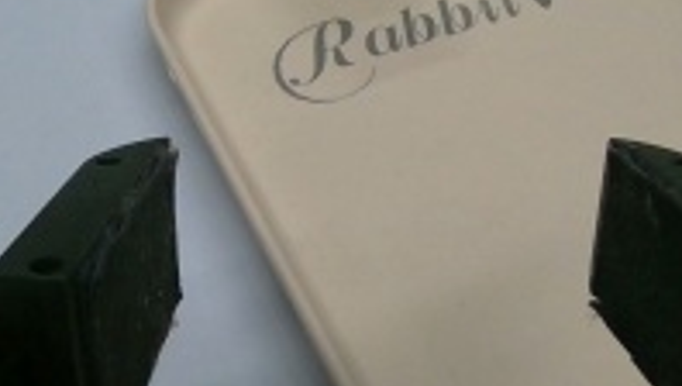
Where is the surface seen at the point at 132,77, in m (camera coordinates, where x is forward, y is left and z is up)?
(0.213, 0.059, 0.033)

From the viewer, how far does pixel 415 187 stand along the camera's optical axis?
0.626ft

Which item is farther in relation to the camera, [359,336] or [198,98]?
[198,98]

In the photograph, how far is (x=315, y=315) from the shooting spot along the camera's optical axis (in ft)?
0.511

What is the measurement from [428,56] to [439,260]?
0.235ft

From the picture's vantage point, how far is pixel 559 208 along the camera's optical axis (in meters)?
0.190

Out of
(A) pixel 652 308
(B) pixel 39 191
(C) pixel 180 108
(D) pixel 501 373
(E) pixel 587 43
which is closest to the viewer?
(A) pixel 652 308

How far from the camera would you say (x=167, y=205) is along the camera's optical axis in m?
0.100

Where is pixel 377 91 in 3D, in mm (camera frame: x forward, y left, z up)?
(211, -10, 29)

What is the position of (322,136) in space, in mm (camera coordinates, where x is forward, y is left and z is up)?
(198, 5, 15)

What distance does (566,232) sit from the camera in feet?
0.608

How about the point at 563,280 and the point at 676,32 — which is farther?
the point at 676,32

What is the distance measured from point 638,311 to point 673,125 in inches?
5.26

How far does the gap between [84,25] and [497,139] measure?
127 millimetres

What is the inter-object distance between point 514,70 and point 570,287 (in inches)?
2.89

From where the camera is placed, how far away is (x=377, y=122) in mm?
204

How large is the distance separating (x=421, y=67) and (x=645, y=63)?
0.070 meters

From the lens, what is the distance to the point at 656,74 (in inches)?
8.83

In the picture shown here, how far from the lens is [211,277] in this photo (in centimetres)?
17.4

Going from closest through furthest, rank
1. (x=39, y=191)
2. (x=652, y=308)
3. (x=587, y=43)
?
(x=652, y=308), (x=39, y=191), (x=587, y=43)

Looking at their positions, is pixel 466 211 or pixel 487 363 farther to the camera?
pixel 466 211

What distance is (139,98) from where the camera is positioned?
0.208 metres

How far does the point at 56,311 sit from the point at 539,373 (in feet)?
0.384
